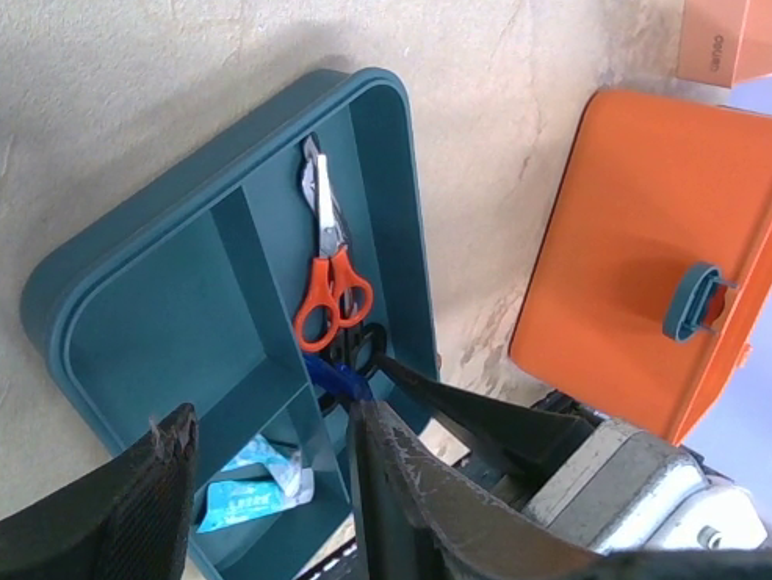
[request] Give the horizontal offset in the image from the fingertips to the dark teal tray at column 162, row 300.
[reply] Best guess: 4.7 cm left.
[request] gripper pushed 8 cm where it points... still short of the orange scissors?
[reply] yes
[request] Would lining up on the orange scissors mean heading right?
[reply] yes
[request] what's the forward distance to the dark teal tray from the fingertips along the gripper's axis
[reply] I'd say 7.6 cm.
